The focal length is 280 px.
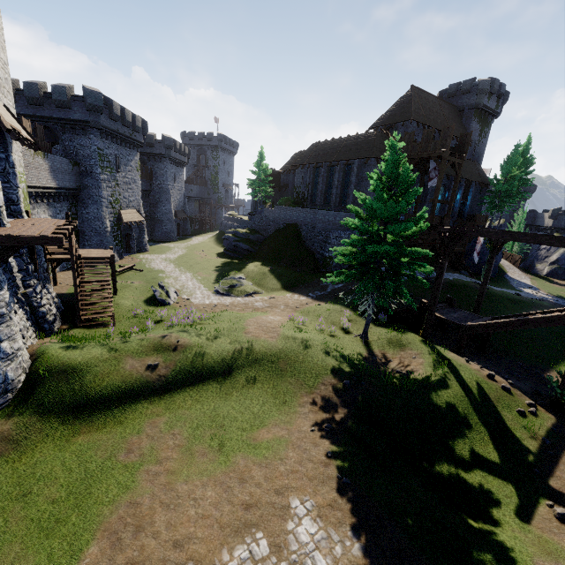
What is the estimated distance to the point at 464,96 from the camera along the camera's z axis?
43.8 metres

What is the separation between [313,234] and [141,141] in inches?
1017

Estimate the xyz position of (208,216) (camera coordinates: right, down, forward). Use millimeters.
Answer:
(-18184, -16224, 69688)

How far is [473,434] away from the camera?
10469 mm

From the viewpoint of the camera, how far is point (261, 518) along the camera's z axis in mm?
7383

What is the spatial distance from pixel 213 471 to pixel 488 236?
15318mm

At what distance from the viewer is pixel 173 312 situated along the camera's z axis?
2009 cm

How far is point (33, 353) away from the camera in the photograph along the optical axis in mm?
11227

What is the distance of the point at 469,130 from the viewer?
4397cm

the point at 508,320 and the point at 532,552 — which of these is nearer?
the point at 532,552

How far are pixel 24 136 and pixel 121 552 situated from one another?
51.8 ft

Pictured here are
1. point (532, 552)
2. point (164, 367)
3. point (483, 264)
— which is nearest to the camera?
point (532, 552)

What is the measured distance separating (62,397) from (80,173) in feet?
91.4

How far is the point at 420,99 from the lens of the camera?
128 feet

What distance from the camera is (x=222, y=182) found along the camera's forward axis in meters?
76.2

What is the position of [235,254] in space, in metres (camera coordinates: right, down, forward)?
(-7.05, -4.15, 42.19)

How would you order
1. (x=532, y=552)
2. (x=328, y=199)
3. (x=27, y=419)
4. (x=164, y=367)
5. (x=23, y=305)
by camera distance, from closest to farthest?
(x=532, y=552) < (x=27, y=419) < (x=164, y=367) < (x=23, y=305) < (x=328, y=199)

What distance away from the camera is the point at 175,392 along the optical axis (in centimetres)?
1190

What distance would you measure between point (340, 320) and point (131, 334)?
13045mm

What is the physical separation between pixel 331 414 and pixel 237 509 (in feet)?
16.7

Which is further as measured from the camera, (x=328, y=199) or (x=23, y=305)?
(x=328, y=199)

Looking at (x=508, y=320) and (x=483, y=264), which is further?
(x=483, y=264)

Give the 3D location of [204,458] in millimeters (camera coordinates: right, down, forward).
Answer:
(-2547, 5742, 9211)
